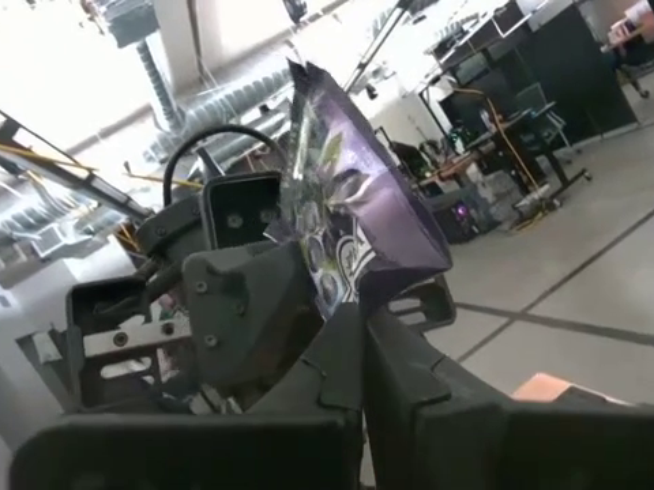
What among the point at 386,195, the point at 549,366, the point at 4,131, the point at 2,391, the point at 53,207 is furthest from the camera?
the point at 2,391

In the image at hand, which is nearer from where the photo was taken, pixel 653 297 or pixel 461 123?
pixel 653 297

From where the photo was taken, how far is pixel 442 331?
3.367m

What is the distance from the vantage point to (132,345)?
0.185 meters

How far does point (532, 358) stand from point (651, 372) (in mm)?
623

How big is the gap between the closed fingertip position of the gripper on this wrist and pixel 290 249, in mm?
44

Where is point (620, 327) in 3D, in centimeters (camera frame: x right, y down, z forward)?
(145.9, 41.0, 220.8)

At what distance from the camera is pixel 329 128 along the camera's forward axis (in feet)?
0.364

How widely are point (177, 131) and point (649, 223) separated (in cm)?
396.2

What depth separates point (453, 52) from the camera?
16.528 feet

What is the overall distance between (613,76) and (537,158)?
1212 mm

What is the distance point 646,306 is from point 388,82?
369.6cm

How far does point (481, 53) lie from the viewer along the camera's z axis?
5038 mm

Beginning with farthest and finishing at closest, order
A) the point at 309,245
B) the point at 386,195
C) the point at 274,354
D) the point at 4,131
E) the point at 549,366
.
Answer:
the point at 549,366 → the point at 4,131 → the point at 274,354 → the point at 309,245 → the point at 386,195

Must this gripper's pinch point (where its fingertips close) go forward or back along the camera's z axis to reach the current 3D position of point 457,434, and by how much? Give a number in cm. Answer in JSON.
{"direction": "back", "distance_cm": 5.9}

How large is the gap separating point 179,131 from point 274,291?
4.498 m

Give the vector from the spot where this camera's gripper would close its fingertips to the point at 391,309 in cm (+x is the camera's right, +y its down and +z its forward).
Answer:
(2.7, 1.5, 12.8)

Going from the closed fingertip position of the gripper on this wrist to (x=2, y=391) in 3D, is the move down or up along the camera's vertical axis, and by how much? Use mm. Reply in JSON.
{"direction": "down", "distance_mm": 1509}

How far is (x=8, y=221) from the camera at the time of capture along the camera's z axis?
3753 mm

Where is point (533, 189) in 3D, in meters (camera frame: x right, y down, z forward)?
(2.235, -0.598, 4.823)

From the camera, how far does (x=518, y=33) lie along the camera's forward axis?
4.994m

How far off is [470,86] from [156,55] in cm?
347.8

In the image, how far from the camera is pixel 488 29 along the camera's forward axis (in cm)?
498.3

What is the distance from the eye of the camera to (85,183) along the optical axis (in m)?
3.116

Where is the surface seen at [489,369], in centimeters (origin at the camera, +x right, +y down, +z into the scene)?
(92.9, 71.2, 253.0)

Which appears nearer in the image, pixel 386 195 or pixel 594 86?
pixel 386 195

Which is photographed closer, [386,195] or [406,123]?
[386,195]
